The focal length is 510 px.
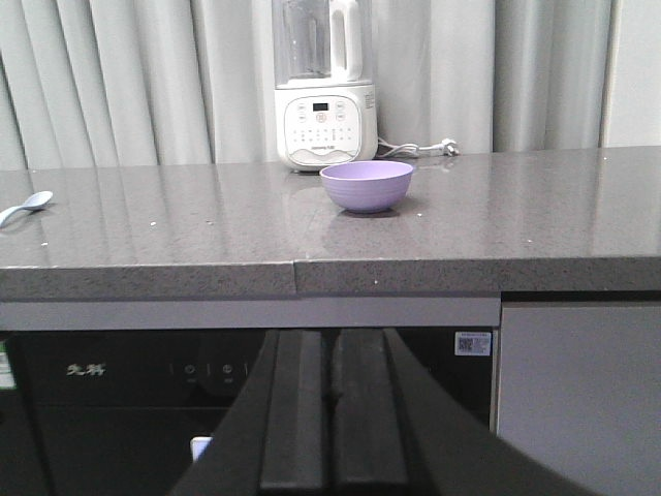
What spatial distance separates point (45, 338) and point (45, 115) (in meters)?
0.771

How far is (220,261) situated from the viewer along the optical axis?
1.900 ft

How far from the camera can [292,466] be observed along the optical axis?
0.238ft

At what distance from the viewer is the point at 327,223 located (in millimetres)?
692

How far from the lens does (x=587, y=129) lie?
1.112m

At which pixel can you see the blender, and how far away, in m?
(321, 88), 0.954 m

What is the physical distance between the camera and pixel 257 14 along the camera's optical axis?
1.121 m

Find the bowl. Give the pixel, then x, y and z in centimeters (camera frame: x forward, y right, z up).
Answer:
(367, 187), at (67.7, 5.2, 5.9)

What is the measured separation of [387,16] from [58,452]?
973 mm

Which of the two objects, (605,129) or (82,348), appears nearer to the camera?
(82,348)

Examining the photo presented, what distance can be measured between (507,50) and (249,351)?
85.4 centimetres

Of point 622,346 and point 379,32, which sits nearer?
point 622,346

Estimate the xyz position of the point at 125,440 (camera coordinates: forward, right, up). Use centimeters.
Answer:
(68.3, -26.8, -27.6)

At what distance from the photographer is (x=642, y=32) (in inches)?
40.68

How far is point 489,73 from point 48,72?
0.983 meters

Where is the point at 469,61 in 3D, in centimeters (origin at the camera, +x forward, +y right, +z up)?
(108.8, 29.9, 36.2)

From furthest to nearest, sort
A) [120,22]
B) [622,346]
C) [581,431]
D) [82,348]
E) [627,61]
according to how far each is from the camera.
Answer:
[120,22] > [627,61] > [82,348] > [581,431] > [622,346]

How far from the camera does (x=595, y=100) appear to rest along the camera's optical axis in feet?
3.590

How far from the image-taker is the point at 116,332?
633 mm
